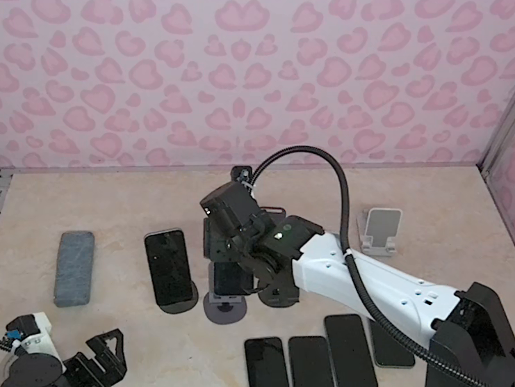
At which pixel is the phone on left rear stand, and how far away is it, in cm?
(167, 251), 91.0 cm
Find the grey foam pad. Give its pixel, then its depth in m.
(74, 266), 1.020 m
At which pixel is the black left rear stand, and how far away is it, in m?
(173, 296), 0.943 m
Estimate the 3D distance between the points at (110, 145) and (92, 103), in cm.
11.8
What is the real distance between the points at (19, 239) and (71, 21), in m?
0.460
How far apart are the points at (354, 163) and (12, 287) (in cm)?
82.2
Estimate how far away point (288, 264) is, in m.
0.620
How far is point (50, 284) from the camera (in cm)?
101.3
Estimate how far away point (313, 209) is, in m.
1.159
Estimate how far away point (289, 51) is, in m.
1.037
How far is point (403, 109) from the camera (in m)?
1.153
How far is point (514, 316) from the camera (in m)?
0.990
